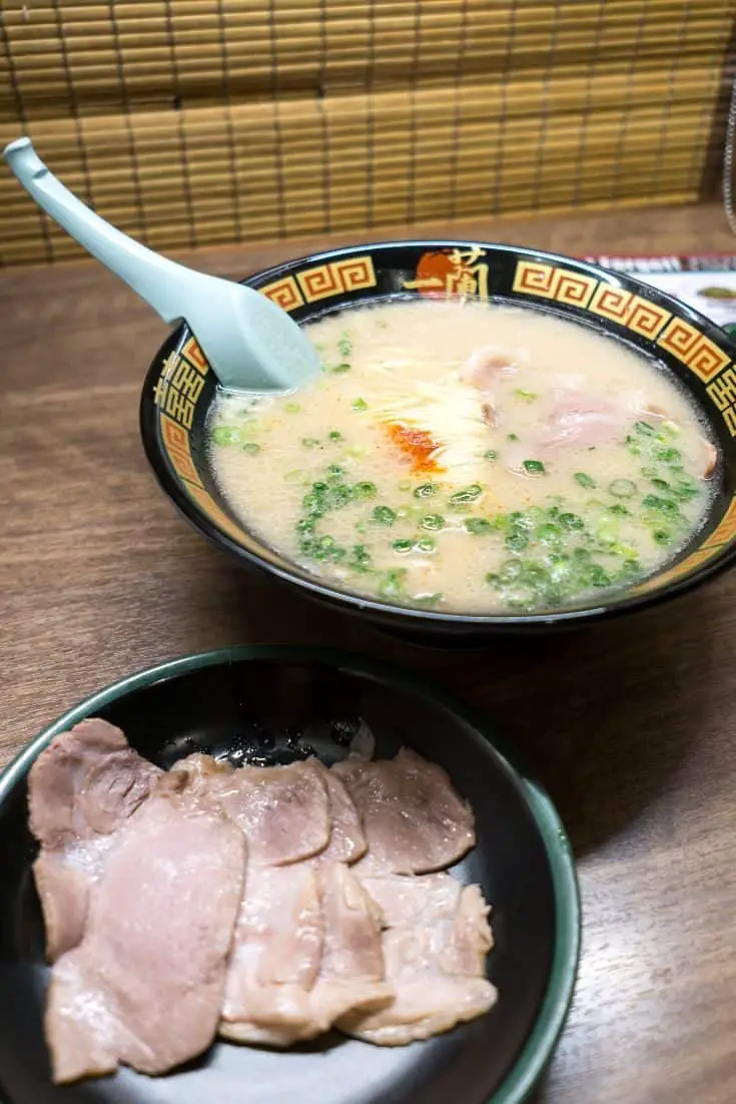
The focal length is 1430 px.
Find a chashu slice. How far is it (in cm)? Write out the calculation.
Pixel: (150, 945)
Opposite edges: (99, 1073), (203, 808)
Span in the image = √((203 − 99)² + (1073 − 808)²) = 285 px
Physical span ≈ 8.0 cm
Distance from the camera = focal length × physical span / span in the image = 1430 × 8.0 / 285 = 40.1 cm
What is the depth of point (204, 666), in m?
0.447
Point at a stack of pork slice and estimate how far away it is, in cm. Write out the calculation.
Pixel: (247, 902)
Opposite edges: (39, 896), (486, 912)
Span in the image = √((486 − 39)² + (912 − 896)²) = 447 px
Physical span ≈ 12.8 cm
Distance from the camera = focal length × physical span / span in the image = 1430 × 12.8 / 447 = 40.9 cm
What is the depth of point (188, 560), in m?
0.523
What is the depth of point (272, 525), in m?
0.486
